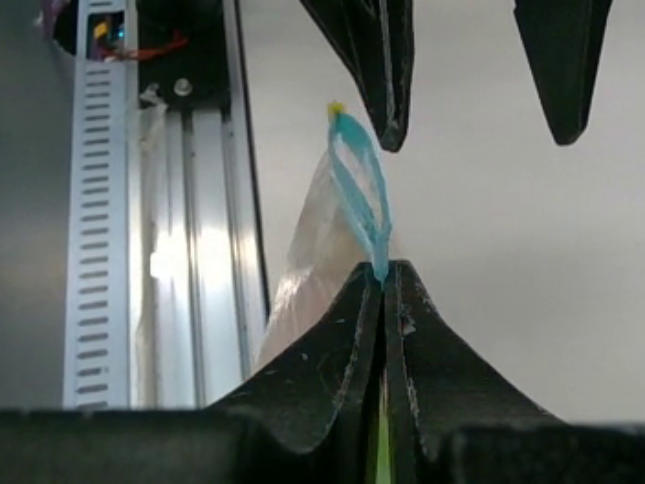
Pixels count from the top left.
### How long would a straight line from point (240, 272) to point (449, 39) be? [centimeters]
about 27.4 cm

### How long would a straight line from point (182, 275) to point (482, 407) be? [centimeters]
about 44.6 cm

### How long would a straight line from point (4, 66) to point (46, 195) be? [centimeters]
about 12.8 cm

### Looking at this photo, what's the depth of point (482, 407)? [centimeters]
about 7.8 cm

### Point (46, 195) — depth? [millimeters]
about 537 mm

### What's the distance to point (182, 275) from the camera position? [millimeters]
about 510 mm

